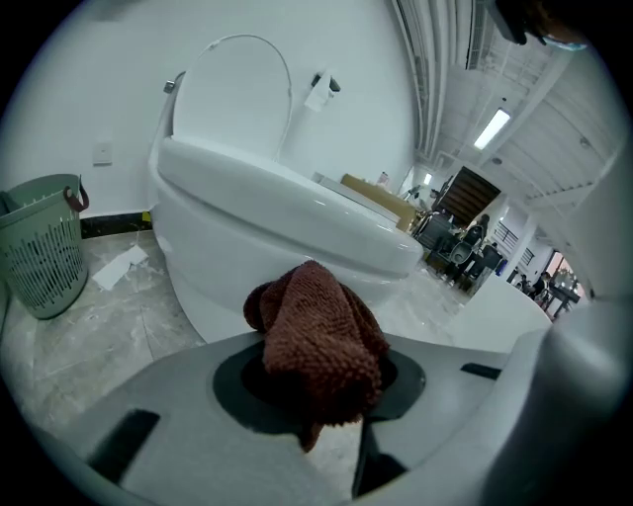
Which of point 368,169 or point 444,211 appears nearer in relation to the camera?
point 368,169

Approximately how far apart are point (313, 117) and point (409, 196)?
4.126 meters

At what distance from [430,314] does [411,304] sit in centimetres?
21.7

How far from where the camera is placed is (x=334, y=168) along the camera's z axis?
1341 millimetres

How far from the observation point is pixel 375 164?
193.8cm

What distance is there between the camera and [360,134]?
128.8 centimetres

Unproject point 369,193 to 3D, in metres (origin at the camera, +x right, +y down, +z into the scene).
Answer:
(0.540, -0.620, 1.423)

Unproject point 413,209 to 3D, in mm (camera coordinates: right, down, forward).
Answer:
(925, -423, 1241)

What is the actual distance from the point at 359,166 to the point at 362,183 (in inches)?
15.45

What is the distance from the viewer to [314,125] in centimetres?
86.2

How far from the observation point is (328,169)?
1.287 m

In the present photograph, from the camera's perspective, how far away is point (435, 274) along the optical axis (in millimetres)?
2639

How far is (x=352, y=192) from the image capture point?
2.924 ft

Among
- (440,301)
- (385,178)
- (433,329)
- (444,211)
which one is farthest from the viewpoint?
(444,211)

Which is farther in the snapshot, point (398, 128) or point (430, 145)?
point (430, 145)

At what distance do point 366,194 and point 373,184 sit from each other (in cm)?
13.3

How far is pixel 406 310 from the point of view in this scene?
923 mm
